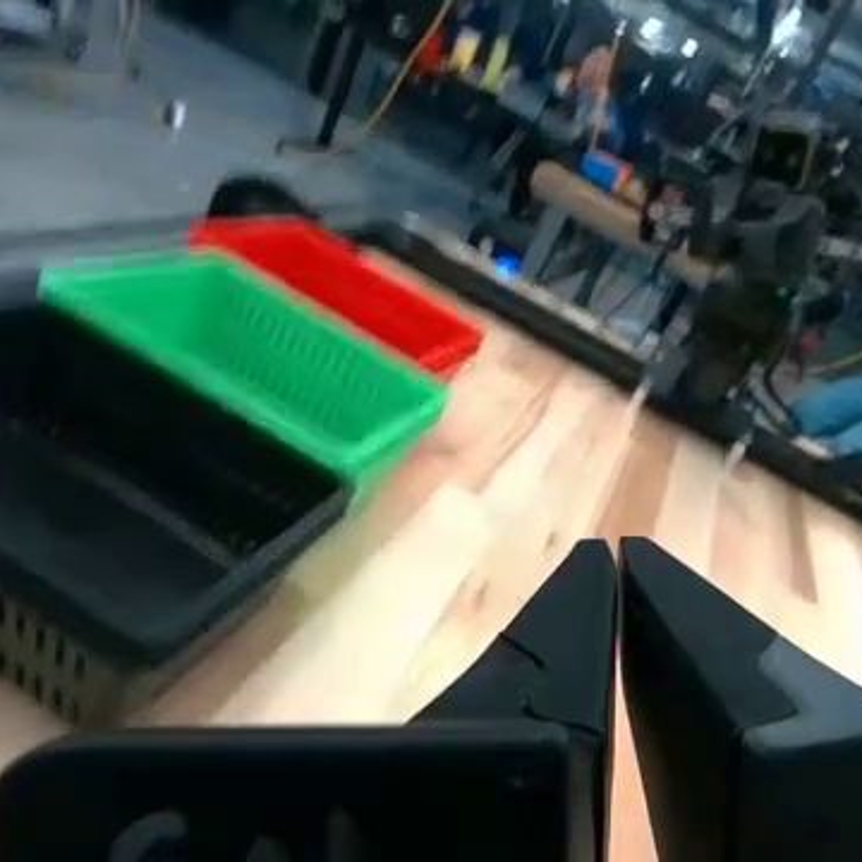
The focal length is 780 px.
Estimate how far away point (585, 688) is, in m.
0.064
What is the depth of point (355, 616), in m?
0.334
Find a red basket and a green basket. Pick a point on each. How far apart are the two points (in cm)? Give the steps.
Red basket: pixel (286, 247), depth ≈ 51.8 cm
Green basket: pixel (190, 310), depth ≈ 40.8 cm
Offset in the image plane ≈ 6.2 cm
Depth offset = 51.8 − 40.8 = 11.0 cm
Straight-line distance = √(offset in the image plane² + depth offset²) = √(6.2² + 11.0²) = 12.6 cm
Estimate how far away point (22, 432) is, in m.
0.329
